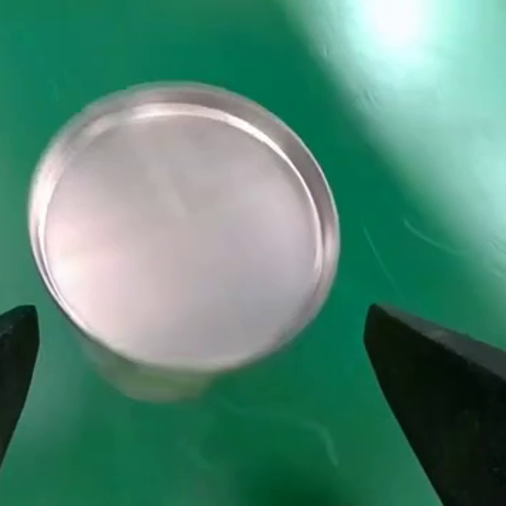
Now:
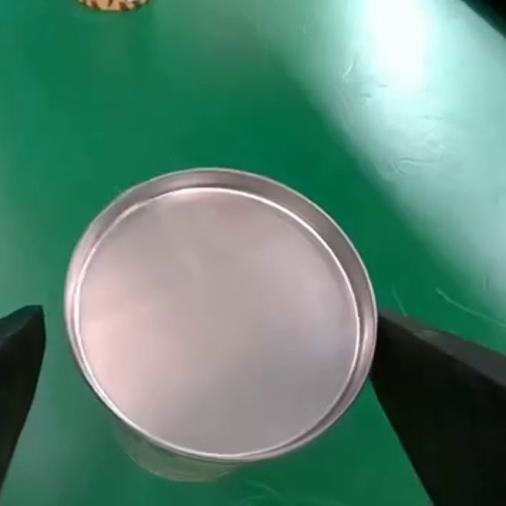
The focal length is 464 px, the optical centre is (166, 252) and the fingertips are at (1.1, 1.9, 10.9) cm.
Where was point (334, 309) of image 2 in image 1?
[298, 231]
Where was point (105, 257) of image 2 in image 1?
[74, 180]
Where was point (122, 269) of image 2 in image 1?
[93, 194]
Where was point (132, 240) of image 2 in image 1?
[103, 163]
